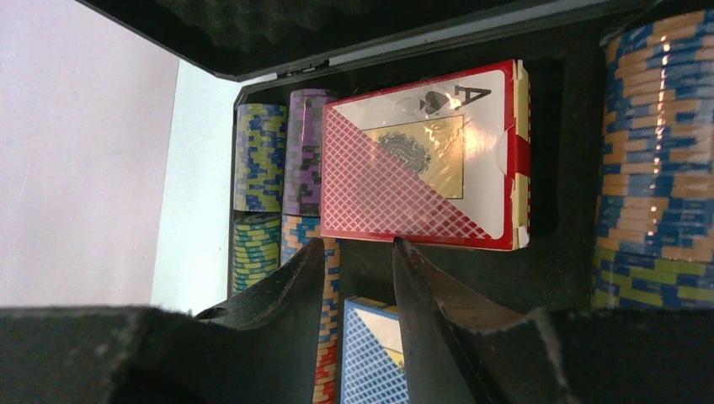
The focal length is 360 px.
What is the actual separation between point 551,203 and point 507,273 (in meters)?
0.031

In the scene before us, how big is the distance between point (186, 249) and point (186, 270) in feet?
0.079

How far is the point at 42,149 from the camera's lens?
1.307ft

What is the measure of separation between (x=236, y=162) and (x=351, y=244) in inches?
3.94

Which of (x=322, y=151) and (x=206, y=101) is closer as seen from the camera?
(x=322, y=151)

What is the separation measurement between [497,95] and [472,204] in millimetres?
38

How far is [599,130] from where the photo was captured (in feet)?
0.399

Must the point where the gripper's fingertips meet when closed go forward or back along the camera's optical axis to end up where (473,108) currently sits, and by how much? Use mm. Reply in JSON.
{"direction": "back", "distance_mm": 22}

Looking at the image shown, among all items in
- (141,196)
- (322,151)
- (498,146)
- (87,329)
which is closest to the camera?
(87,329)

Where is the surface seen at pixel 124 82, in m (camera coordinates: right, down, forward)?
(-0.286, -0.147, 0.436)

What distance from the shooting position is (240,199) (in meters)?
0.227

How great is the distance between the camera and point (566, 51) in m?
0.128

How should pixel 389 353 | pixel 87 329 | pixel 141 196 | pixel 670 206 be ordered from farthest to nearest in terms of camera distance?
pixel 141 196
pixel 389 353
pixel 670 206
pixel 87 329

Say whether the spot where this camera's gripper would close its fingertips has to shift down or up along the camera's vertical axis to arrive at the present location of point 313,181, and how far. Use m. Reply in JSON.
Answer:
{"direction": "up", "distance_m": 0.029}

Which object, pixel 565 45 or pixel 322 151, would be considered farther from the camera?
pixel 322 151

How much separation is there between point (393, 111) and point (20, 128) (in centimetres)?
44.3

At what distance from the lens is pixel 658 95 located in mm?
100

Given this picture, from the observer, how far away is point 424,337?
80mm

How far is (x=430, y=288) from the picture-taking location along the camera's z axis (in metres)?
0.091

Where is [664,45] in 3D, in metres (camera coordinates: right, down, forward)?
(0.085, -0.044, 0.100)

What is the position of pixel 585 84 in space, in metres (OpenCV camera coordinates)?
(0.078, -0.041, 0.124)

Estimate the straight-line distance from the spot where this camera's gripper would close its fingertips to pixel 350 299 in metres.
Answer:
0.046

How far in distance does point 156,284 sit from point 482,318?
1.621 feet

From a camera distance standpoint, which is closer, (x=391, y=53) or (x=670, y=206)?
(x=670, y=206)

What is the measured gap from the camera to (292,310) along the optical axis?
0.078 m

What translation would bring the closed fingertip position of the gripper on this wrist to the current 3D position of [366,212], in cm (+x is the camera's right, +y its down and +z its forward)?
(0.3, -1.3, 0.6)

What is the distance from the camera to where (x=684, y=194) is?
0.096 metres
